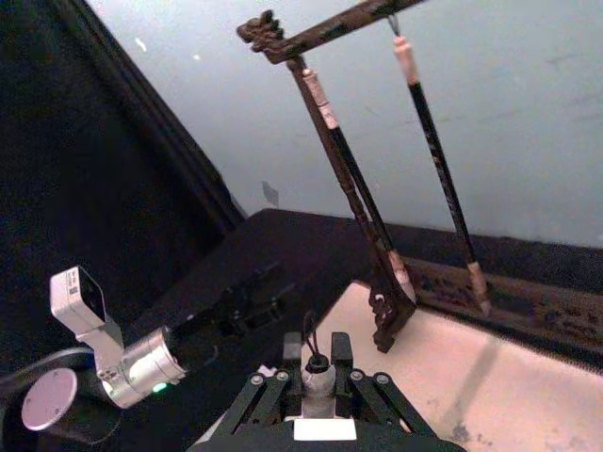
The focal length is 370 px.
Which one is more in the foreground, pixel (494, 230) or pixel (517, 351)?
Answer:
pixel (517, 351)
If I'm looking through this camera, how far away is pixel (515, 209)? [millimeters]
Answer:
449
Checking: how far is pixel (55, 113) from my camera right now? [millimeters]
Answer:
771
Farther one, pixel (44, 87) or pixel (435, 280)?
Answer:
pixel (44, 87)
